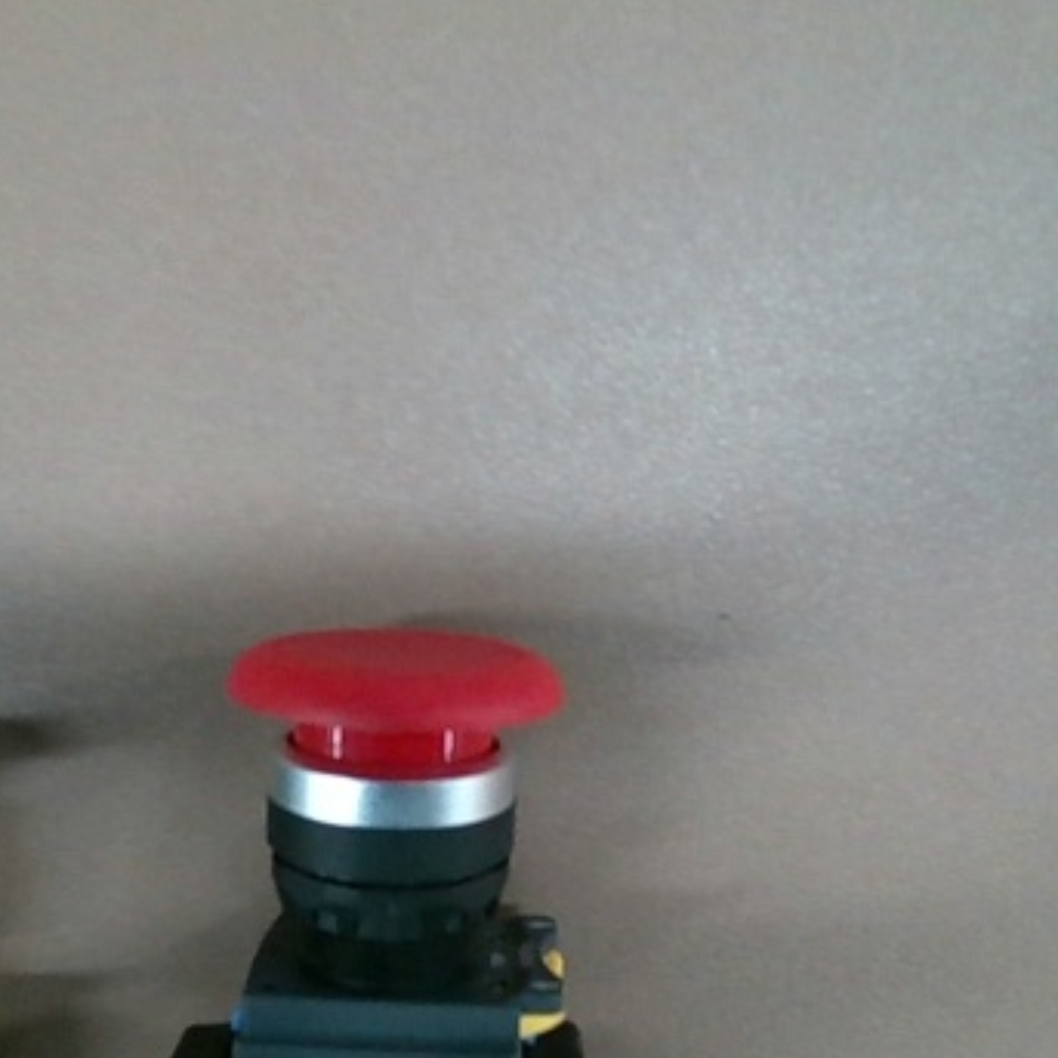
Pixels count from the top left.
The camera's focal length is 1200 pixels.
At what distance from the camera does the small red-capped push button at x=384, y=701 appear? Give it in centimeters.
13.1
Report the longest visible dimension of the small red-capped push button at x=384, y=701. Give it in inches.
1.5
